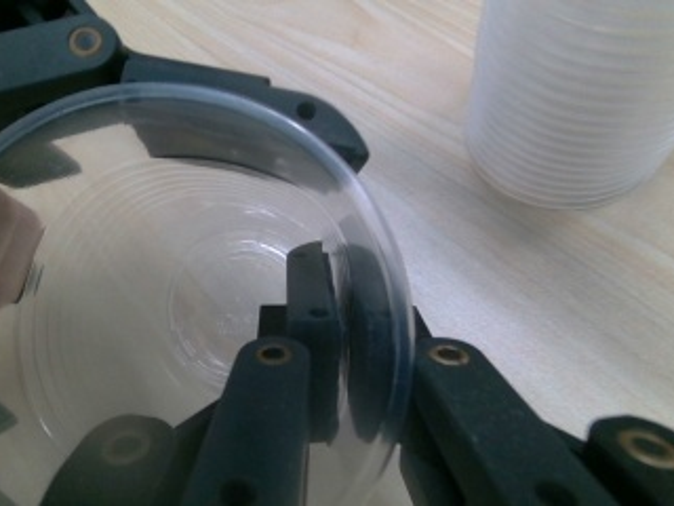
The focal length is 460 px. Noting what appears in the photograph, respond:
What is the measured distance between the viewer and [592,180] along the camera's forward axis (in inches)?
6.31

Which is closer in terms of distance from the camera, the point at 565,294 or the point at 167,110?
the point at 167,110

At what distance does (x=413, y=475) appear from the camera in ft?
0.238

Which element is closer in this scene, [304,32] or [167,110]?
[167,110]

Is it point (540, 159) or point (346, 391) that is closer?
point (346, 391)

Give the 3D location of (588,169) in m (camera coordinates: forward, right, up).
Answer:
(0.156, 0.081, 0.027)

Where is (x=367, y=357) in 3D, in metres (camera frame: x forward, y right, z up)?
(0.081, 0.005, -0.018)

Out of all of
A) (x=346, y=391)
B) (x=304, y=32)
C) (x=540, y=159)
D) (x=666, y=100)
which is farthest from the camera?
(x=304, y=32)

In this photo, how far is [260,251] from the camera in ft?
0.543

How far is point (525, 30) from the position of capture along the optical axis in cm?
12.6

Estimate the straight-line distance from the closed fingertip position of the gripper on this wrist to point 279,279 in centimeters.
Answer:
5.7

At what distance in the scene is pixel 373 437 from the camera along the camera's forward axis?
79 millimetres

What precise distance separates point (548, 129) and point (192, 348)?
0.138 meters

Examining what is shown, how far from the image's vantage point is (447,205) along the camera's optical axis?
184 mm

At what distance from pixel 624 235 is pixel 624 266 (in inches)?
0.48

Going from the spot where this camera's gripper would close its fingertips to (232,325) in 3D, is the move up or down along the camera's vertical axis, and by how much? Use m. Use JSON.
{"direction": "down", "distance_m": 0.020}

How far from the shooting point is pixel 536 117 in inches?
5.71

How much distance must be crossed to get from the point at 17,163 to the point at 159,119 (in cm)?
2.9

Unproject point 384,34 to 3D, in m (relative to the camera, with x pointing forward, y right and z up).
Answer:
(0.227, 0.023, 0.107)

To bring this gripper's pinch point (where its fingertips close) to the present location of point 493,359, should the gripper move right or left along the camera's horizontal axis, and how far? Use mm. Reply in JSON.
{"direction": "right", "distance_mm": 54}

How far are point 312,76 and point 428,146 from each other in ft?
0.230

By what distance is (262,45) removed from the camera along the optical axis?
0.238 m

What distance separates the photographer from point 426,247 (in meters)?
0.178

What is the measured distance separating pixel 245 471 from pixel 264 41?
23.6cm

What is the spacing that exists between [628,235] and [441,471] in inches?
5.45

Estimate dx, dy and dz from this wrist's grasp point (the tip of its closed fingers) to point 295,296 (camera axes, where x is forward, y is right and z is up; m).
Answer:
(-0.032, -0.005, -0.001)

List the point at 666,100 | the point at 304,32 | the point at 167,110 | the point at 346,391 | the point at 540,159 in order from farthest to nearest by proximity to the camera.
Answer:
the point at 304,32 > the point at 540,159 > the point at 666,100 > the point at 346,391 > the point at 167,110
